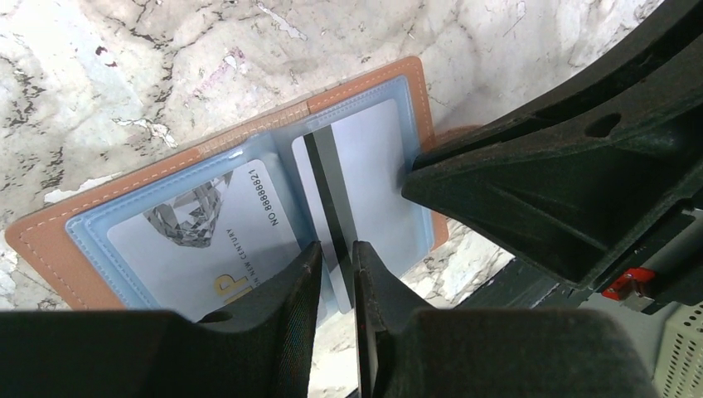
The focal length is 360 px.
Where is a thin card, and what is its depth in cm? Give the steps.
Position in the image: (210, 242)
Edges: (140, 279), (283, 212)
Apparent size = √((283 − 140)² + (279 − 212)²) = 158 px
Real size ≈ 5.5 cm
Distance from the camera = focal length × real size ÷ apparent size = 360 × 5.5 ÷ 158 = 12.5 cm
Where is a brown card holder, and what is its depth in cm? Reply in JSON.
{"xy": [37, 236], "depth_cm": 10.9}
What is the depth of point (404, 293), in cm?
9.0
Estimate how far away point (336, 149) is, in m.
0.147
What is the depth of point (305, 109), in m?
0.141
